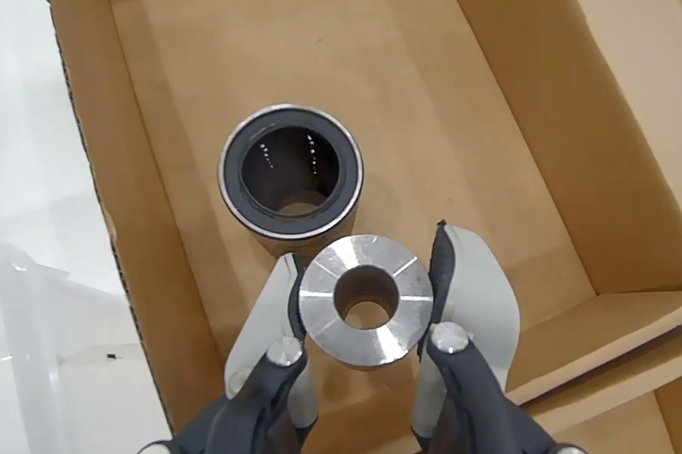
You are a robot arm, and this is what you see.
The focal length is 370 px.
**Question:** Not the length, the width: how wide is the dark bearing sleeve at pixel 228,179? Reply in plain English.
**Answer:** 50 mm

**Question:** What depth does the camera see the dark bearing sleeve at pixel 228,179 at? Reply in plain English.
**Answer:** It's 128 mm away.

